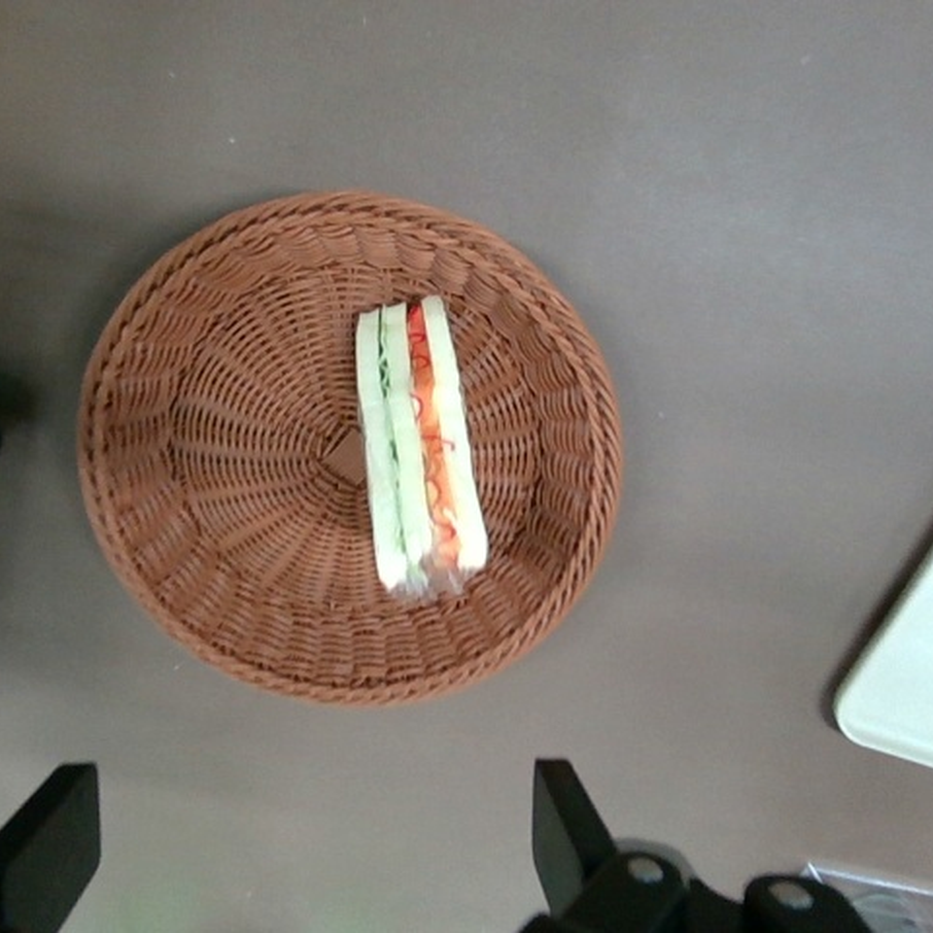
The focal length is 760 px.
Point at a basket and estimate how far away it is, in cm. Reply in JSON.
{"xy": [226, 488], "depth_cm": 45.0}
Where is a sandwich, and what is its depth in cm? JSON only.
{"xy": [418, 448], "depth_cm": 36.0}
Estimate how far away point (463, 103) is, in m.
0.390
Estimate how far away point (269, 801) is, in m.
0.552
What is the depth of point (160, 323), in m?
0.392
